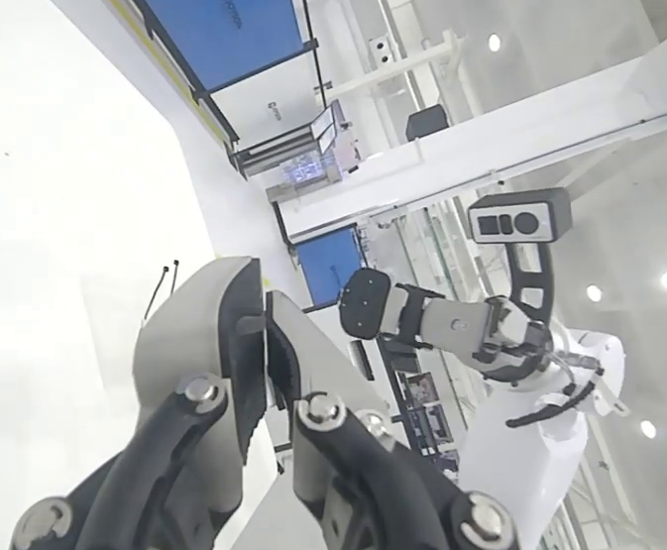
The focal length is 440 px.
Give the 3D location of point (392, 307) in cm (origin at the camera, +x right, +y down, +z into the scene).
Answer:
(4.2, 2.6, 37.9)

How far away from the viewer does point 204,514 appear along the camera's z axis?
0.085 m

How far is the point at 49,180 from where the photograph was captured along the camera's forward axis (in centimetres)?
31.3

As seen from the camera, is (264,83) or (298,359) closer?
(298,359)

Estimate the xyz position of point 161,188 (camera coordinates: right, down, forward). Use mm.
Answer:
(-236, -117, 553)

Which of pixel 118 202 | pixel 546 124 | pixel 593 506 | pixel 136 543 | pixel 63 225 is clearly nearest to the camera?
pixel 136 543

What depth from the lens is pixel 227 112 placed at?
2907mm

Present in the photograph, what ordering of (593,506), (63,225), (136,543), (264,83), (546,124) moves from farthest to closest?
(593,506) > (546,124) > (264,83) > (63,225) > (136,543)

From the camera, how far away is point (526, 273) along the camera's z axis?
390 mm

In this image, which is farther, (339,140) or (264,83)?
(339,140)

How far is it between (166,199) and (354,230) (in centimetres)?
326.2

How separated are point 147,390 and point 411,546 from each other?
0.206ft

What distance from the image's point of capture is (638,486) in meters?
4.567

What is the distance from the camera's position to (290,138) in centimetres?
335.2

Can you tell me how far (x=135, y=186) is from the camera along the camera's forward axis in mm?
477

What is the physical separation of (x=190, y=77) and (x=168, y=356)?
8.921 feet

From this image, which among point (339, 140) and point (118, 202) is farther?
point (339, 140)

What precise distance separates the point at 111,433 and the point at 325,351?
0.908 ft

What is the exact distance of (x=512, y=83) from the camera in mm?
4347

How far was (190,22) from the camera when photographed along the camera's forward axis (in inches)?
80.12

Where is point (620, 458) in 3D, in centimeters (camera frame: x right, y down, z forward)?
(249.6, 165.3, 466.0)

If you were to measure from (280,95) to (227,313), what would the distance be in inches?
122.70

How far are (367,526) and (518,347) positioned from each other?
32.3cm
